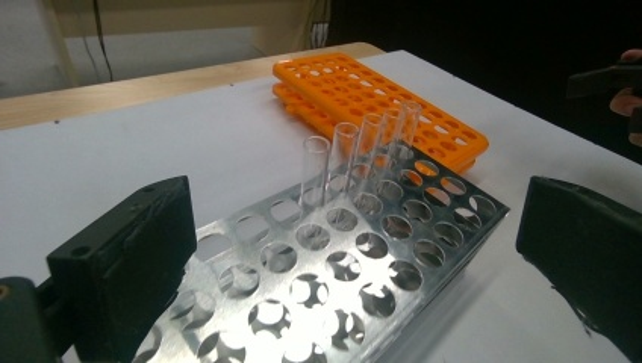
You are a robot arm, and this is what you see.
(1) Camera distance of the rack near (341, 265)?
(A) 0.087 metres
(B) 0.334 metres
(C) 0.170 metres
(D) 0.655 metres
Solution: (C) 0.170 metres
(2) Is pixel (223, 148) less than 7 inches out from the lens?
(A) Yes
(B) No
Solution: (B) No
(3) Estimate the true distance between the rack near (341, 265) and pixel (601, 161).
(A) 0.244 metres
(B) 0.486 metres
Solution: (B) 0.486 metres
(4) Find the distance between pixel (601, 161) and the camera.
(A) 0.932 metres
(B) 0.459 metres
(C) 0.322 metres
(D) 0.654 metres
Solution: (B) 0.459 metres
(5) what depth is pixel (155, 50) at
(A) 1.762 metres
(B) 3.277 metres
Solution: (A) 1.762 metres
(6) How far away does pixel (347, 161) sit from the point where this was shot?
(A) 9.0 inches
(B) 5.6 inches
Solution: (A) 9.0 inches
